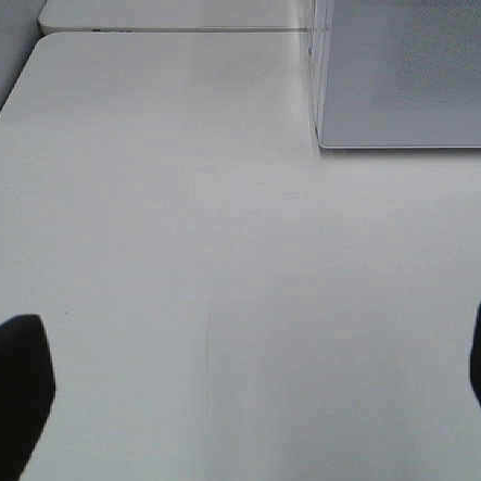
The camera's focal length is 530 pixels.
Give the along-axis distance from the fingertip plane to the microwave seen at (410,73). 375 millimetres.
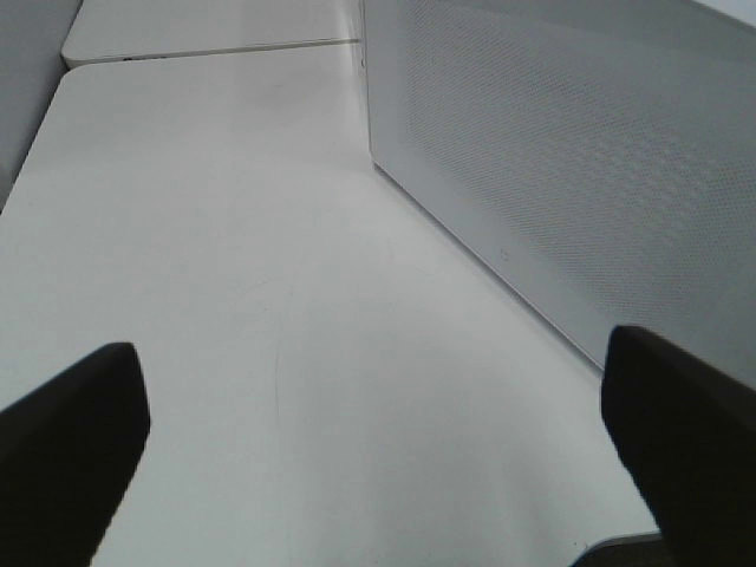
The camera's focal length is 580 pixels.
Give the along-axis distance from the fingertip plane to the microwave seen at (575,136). 211 millimetres.
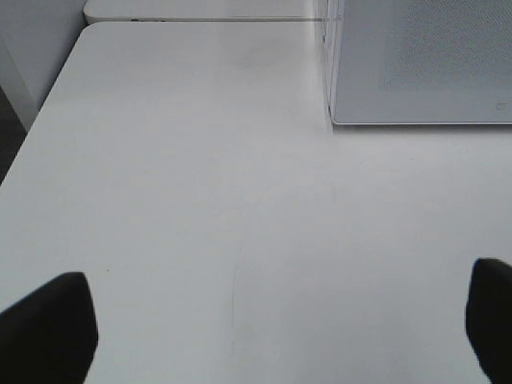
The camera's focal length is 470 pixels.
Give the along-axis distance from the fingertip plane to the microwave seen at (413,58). 375 millimetres.
